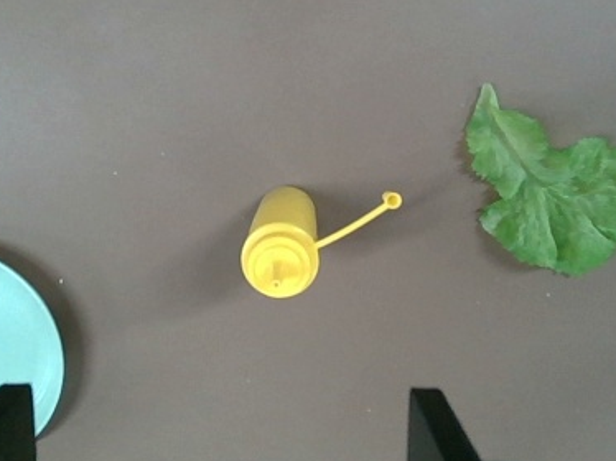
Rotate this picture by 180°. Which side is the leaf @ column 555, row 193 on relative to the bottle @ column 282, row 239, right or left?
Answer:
Left
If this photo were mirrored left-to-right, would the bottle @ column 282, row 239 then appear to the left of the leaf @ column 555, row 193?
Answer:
No
